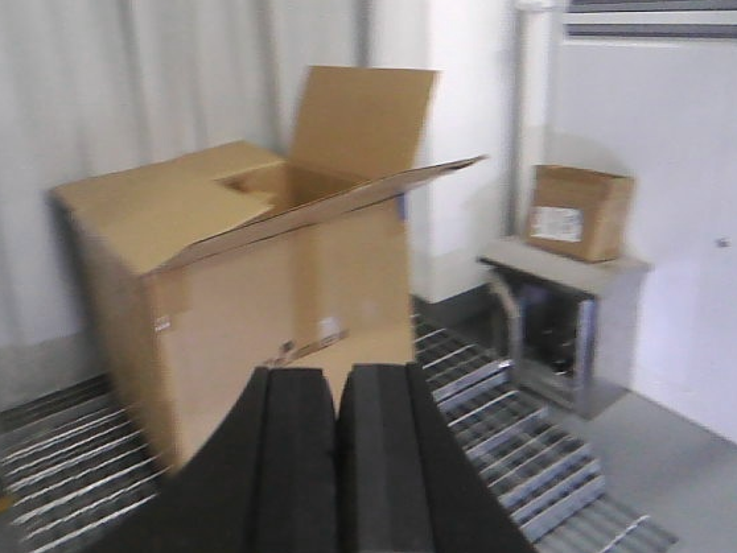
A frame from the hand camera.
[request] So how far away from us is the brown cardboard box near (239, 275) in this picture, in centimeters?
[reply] I'd say 102.7 cm.
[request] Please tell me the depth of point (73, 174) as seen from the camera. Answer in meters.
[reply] It's roughly 1.457 m from the lens.
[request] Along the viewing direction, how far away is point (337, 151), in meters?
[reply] About 1.375 m from the camera.
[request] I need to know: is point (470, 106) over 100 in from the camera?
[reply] no
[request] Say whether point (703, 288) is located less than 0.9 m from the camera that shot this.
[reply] no
